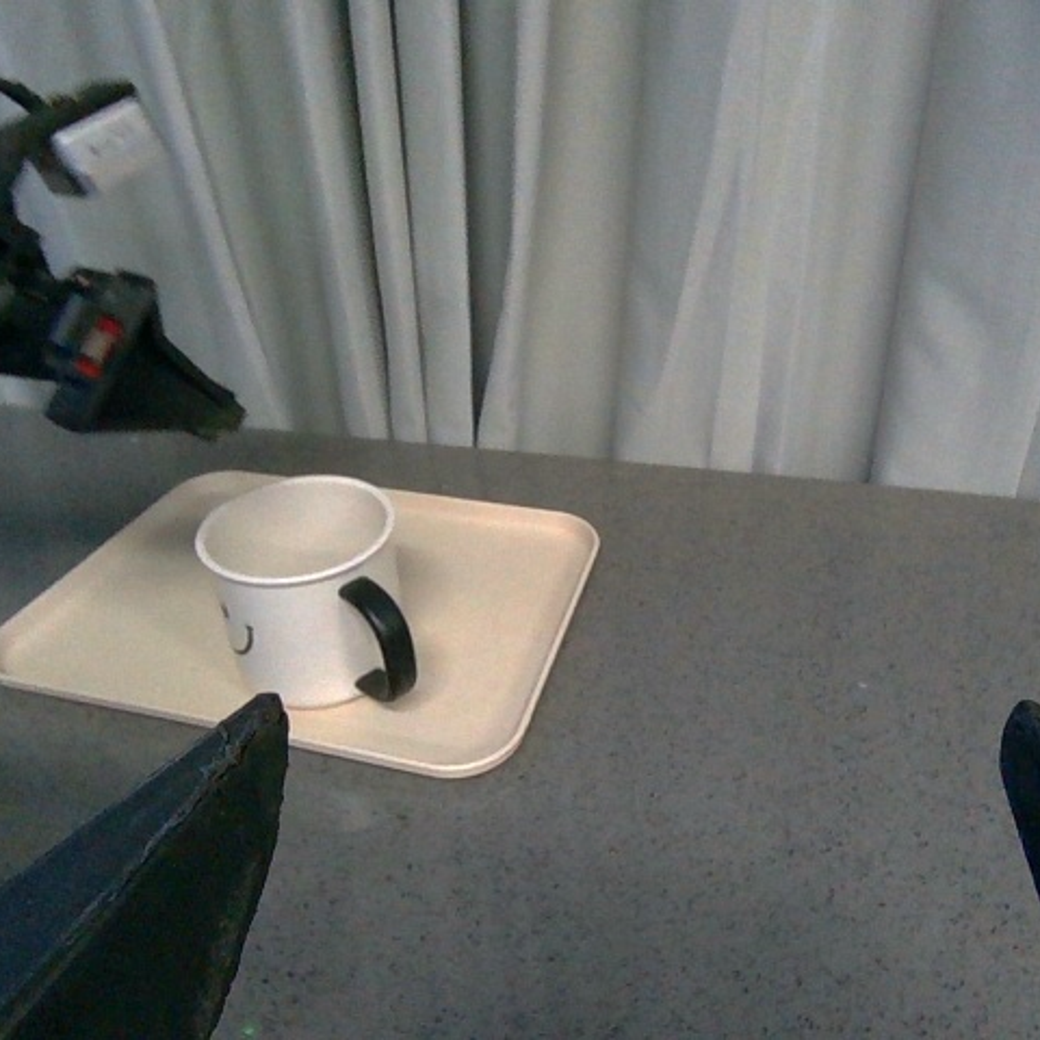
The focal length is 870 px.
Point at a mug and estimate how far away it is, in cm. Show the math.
Position in the image: (297, 553)
Edge pixels: (287, 478), (320, 706)
Apparent span = sqrt((320 - 287)**2 + (706 - 478)**2) = 230 px
True span ~ 12.3 cm
Distance from the camera = focal length * true span / apparent span = 870 * 12.3 / 230 = 46.5 cm
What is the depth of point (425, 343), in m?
0.647
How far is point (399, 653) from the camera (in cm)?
40.3
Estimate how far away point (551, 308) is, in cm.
62.8
